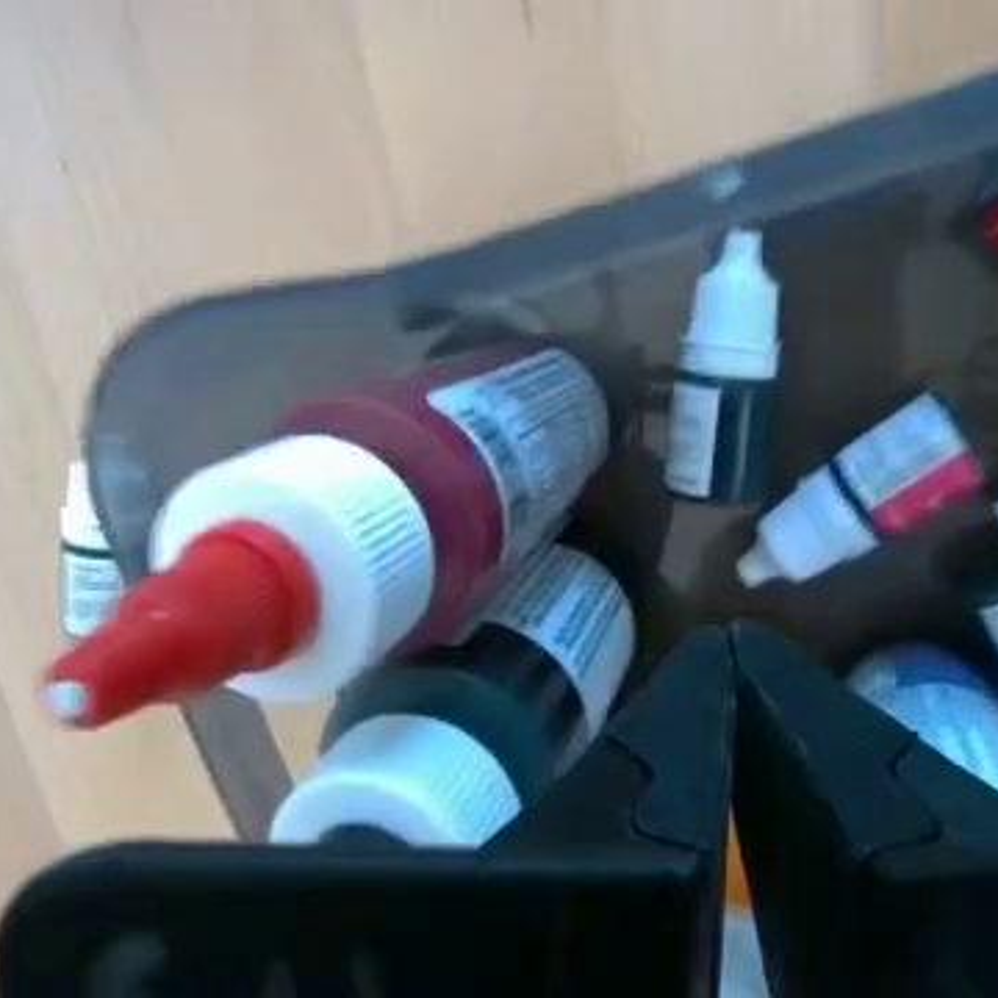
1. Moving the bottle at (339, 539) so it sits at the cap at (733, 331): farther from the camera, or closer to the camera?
Farther.
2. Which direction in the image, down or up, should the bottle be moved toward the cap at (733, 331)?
Up.
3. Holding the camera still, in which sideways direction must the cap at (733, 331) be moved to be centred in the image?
Left.
